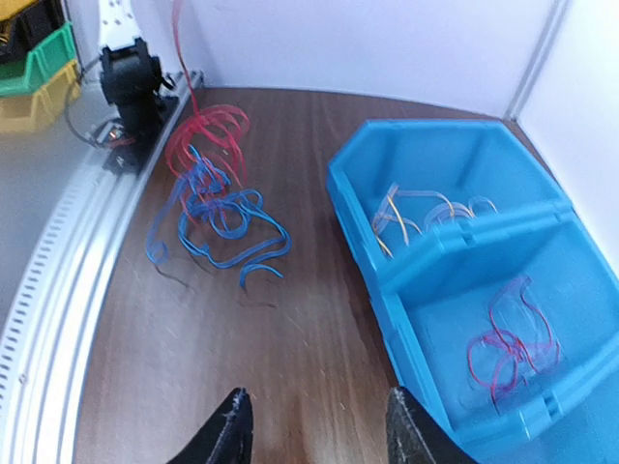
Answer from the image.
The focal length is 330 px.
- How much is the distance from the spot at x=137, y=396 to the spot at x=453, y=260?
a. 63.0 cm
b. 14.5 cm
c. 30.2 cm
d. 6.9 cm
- c
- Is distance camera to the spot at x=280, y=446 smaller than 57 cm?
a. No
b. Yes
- b
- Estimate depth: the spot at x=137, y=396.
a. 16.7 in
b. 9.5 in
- b
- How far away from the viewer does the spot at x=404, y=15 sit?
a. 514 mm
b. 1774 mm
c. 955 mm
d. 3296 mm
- a
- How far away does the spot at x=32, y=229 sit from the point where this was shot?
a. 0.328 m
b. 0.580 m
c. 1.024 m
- a
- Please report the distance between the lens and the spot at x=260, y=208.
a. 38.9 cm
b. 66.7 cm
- a
